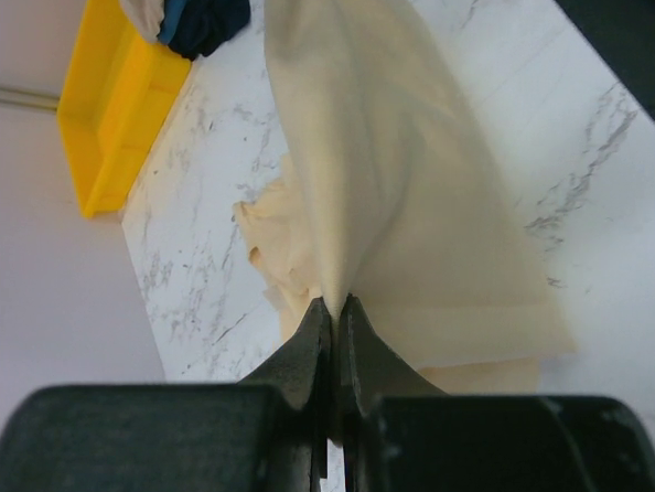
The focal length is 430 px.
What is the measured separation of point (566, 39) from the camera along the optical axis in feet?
0.88

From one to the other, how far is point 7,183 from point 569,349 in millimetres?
837

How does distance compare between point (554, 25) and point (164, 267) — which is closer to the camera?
point (554, 25)

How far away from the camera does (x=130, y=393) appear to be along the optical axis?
0.113 ft

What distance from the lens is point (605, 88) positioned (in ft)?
0.83

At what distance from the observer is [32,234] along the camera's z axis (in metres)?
0.70

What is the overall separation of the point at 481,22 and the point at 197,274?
0.47 meters

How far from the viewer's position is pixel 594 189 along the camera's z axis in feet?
0.85

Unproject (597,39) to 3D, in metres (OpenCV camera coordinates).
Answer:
(0.164, -0.126, 0.257)

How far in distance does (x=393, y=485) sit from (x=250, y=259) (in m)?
0.47

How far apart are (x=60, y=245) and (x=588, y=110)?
76.1cm

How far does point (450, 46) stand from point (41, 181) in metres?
0.73

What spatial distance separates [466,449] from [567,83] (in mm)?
302

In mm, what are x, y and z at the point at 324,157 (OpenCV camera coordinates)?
(-1, -34, 168)

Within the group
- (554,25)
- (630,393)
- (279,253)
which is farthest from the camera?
(279,253)

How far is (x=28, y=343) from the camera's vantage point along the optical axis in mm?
618

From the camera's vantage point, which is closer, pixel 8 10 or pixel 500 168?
pixel 500 168

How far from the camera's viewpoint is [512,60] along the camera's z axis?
0.961 ft

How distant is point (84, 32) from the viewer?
0.72 m

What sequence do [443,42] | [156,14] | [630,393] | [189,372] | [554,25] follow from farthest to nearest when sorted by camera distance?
[189,372] > [156,14] > [443,42] > [554,25] > [630,393]

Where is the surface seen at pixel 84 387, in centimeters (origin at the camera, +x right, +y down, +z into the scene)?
(-2.0, 1.1, 3.5)

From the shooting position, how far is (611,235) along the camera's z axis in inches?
10.04

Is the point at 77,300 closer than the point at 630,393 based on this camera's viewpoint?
No
